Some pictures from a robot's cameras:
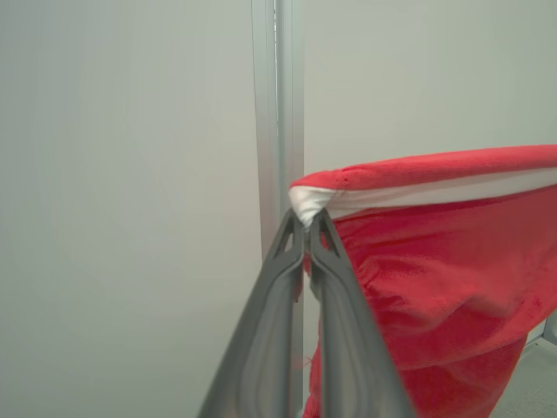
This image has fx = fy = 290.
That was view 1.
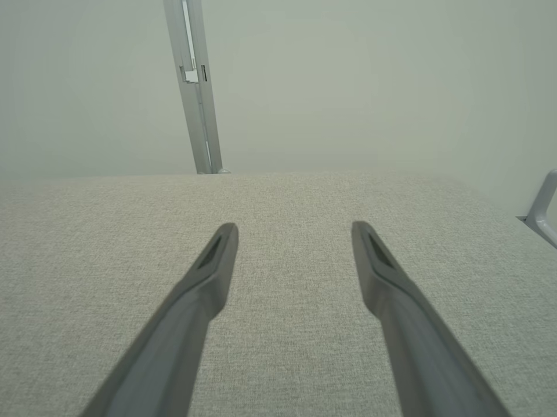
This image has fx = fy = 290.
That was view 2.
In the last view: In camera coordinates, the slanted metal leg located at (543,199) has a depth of 32.5 inches.
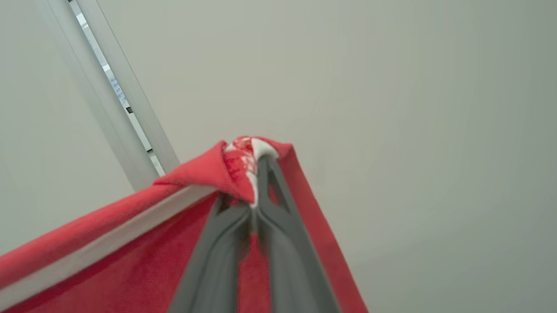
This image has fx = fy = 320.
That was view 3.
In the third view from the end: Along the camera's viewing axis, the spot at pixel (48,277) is 12.4 inches out.
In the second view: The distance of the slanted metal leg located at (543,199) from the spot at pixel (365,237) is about 41.9 inches.
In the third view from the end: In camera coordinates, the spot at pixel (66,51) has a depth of 10.8 inches.
